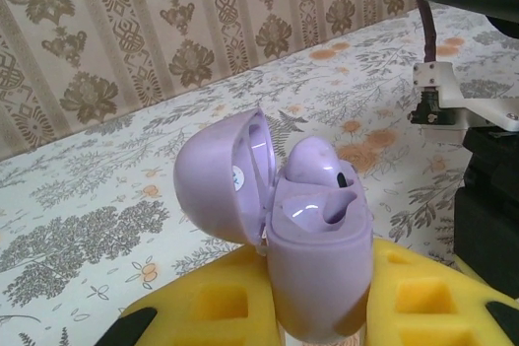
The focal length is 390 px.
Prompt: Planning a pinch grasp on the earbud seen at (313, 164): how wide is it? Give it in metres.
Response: Roughly 0.012 metres.

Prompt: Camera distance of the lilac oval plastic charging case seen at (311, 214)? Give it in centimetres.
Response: Estimated at 7.7 centimetres.

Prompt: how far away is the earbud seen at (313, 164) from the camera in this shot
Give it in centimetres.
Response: Estimated at 8.9 centimetres.

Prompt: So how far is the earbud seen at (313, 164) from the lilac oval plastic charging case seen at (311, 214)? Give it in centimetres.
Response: 1.5 centimetres or so.

